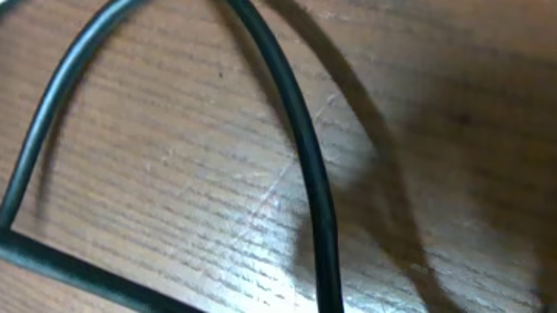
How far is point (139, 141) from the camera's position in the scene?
138 millimetres

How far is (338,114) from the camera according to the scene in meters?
0.115

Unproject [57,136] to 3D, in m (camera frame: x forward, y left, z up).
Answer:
(0.149, 0.061, 0.005)

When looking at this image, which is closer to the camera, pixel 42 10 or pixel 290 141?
pixel 290 141

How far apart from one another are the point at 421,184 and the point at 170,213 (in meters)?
0.067

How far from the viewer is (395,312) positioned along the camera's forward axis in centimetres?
11.4

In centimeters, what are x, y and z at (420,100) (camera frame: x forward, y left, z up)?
(10.7, -3.1, 1.2)

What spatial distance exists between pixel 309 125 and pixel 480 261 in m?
0.049

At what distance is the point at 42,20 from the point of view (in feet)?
0.480

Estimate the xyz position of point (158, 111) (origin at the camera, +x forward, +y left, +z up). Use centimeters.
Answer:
(13.4, 3.0, 1.1)

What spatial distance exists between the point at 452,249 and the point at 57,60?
0.379 feet

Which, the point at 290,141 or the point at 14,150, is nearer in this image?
the point at 290,141

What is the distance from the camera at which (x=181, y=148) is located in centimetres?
13.3

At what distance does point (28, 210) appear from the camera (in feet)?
0.513

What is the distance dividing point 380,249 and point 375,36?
0.048m

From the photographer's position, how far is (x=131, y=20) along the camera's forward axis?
0.135 meters

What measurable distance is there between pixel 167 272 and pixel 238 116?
48 mm

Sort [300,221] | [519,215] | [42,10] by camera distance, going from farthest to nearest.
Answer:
[42,10] > [300,221] > [519,215]

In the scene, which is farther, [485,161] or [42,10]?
[42,10]

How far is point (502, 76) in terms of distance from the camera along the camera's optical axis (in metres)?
0.100

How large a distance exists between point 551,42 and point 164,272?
0.110 meters

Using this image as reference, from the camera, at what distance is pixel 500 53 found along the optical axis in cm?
10.0

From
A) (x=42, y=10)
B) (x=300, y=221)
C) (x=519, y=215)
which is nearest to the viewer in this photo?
(x=519, y=215)
